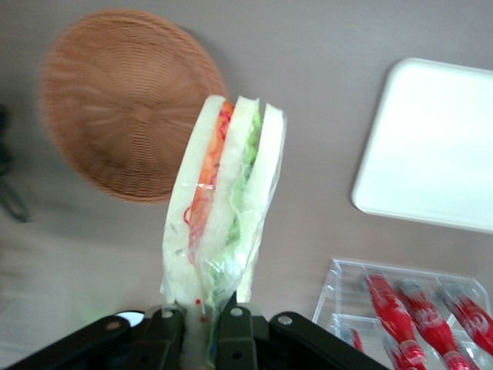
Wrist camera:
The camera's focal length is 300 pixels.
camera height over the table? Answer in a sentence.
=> The camera is 20 inches above the table.
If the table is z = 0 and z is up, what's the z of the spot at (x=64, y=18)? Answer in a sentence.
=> Relative to the table, the height of the spot at (x=64, y=18) is 0 inches.
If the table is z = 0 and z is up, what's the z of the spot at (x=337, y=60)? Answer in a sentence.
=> The spot at (x=337, y=60) is 0 inches above the table.
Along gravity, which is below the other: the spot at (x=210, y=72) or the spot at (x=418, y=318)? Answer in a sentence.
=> The one that's lower is the spot at (x=210, y=72).
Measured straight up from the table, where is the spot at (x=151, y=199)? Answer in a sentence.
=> Relative to the table, the height of the spot at (x=151, y=199) is 2 inches.
